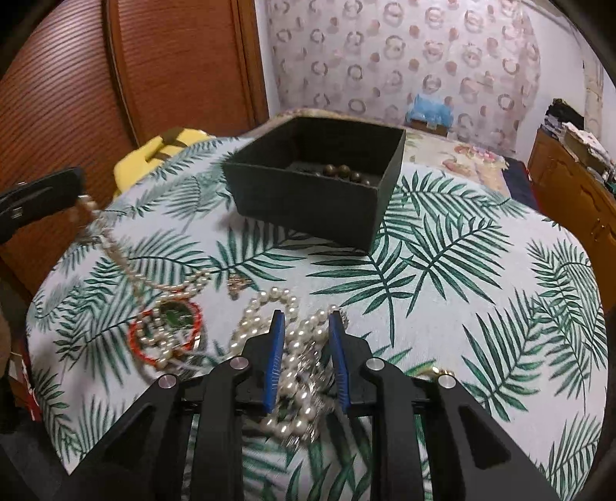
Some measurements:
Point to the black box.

(304, 204)

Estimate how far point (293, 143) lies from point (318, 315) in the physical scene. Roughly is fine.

~20 cm

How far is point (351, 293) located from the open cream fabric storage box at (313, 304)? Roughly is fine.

not in view

